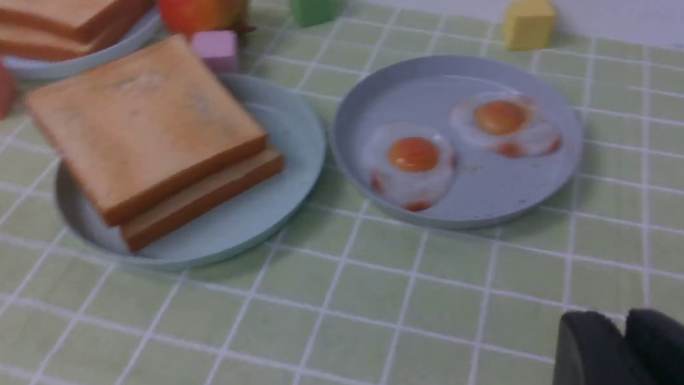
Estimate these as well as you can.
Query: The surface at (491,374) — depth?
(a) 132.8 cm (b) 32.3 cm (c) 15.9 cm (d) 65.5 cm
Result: b
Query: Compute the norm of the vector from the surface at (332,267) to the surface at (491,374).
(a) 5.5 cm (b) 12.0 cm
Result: b
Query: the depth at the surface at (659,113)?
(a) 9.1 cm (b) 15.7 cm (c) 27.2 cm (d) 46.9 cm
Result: d
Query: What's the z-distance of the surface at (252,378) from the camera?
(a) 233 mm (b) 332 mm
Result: b
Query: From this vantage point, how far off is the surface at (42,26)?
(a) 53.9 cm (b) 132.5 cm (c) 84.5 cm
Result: a
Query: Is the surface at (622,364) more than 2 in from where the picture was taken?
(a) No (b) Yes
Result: b
